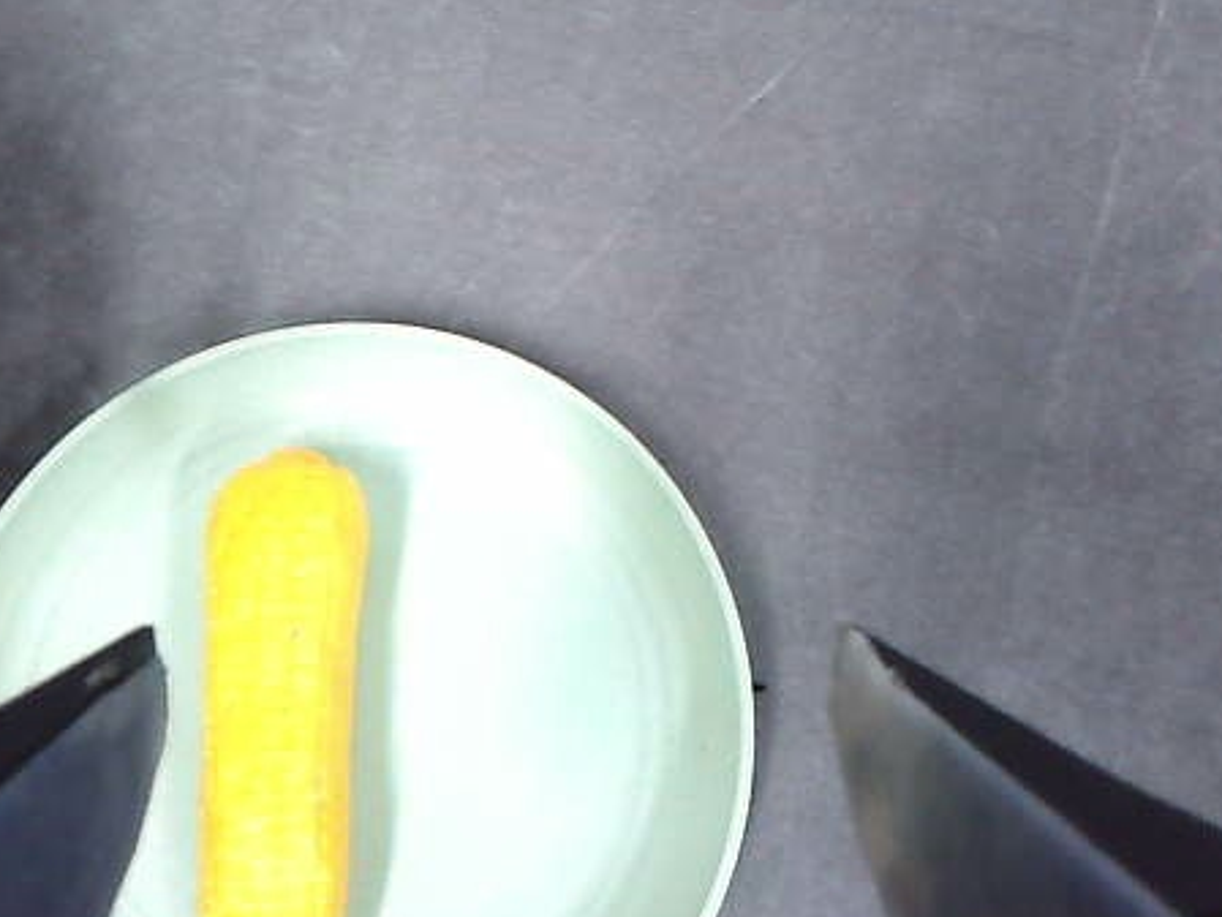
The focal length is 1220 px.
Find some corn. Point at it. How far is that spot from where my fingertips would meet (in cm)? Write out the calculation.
Where the fingertips would meet: pixel (499, 657), depth ~ 13.4 cm
Corn: pixel (281, 736), depth ~ 28.1 cm
Forward = object depth - fingertip depth = 28.1 - 13.4 = 14.7 cm
Right of the fingertips ~ -5.0 cm
Down from the fingertips ~ 4.6 cm
Total distance = sqrt(forward**2 + right**2 + down**2) = sqrt(14.7**2 + (-5.0)**2 + 4.6**2) = 16.2 cm
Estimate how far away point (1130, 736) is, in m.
0.32
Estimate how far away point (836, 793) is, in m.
0.32
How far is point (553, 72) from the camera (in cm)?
38.2
